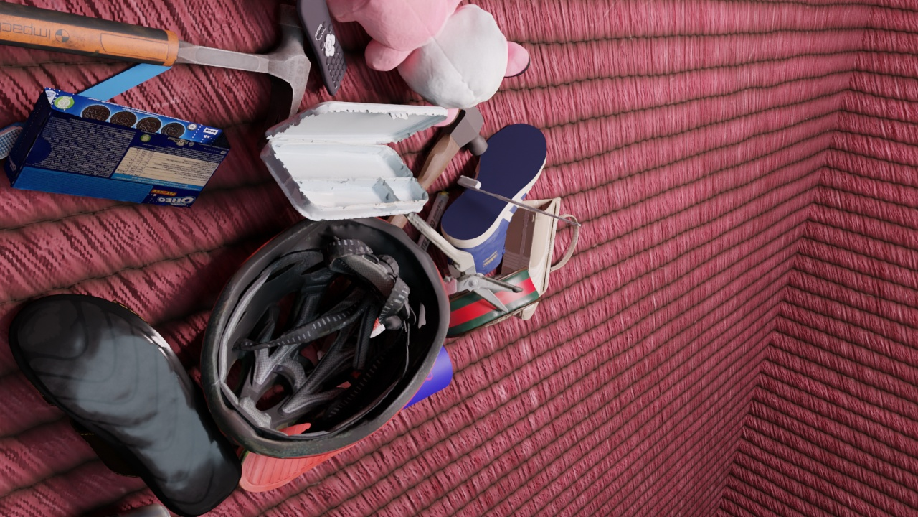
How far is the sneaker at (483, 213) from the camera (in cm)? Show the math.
Edges: (539, 129), (476, 269)
Real size parallel to the image plane ≈ 21.2 cm
Size in the image = √((539 - 476)² + (269 - 129)²) = 154 px
Focal length ≈ 660 px
Distance = focal length · real size / size in the image = 660 · 21.2 / 154 = 90.9 cm
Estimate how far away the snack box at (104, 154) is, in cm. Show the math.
Edges: (18, 135), (208, 179)
Real size parallel to the image plane ≈ 15.9 cm
Size in the image = √((208 - 18)² + (179 - 135)²) = 195 px
Distance = focal length · real size / size in the image = 660 · 15.9 / 195 = 53.8 cm
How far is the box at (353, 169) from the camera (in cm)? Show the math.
Edges: (262, 158), (445, 110)
Real size parallel to the image plane ≈ 19.1 cm
Size in the image = √((445 - 262)² + (158 - 110)²) = 189 px
Distance = focal length · real size / size in the image = 660 · 19.1 / 189 = 66.7 cm
